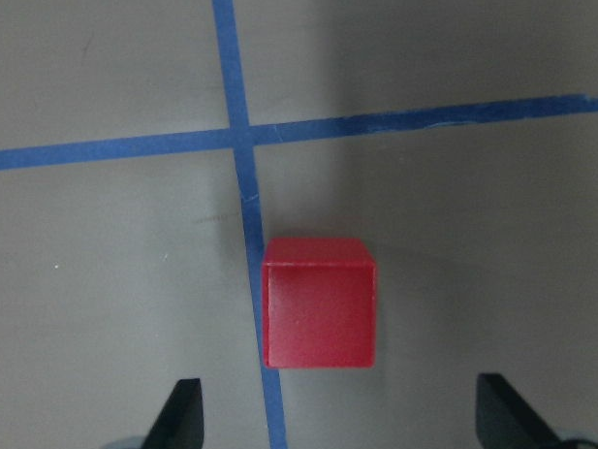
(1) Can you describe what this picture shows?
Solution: A red block sits on a grey surface marked with crossing blue lines, with two dark gripper fingers at the bottom edge.
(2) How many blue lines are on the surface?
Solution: Two, crossing each other.
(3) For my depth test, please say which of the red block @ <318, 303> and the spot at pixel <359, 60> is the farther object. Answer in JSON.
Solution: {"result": "spot at pixel <359, 60>"}
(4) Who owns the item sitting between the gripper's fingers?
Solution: Can't tell from the photo.
